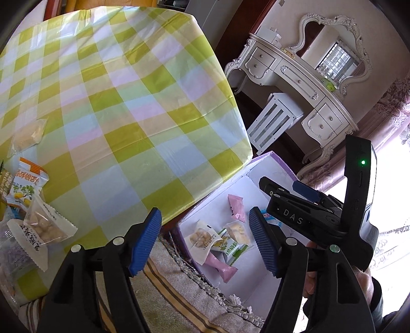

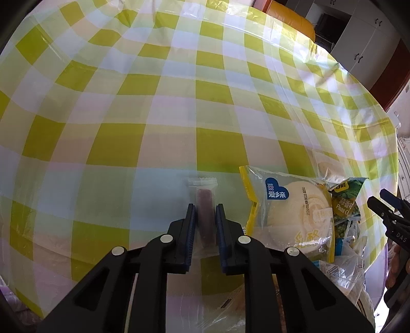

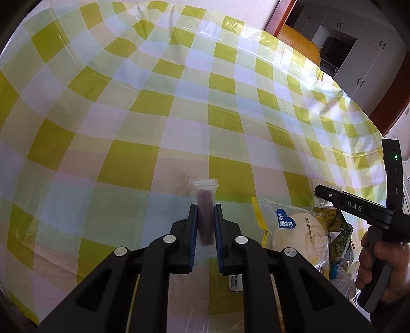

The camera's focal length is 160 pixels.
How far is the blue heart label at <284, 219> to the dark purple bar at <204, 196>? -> About 77 millimeters.
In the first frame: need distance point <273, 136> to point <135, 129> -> About 1121 millimeters.
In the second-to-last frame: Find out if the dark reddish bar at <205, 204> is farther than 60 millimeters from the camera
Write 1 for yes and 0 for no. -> 1
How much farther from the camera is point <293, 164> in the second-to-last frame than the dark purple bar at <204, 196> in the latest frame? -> 72 millimeters.
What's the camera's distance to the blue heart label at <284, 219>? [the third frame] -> About 125 millimeters.
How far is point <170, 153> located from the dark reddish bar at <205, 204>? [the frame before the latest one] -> About 62 millimeters.
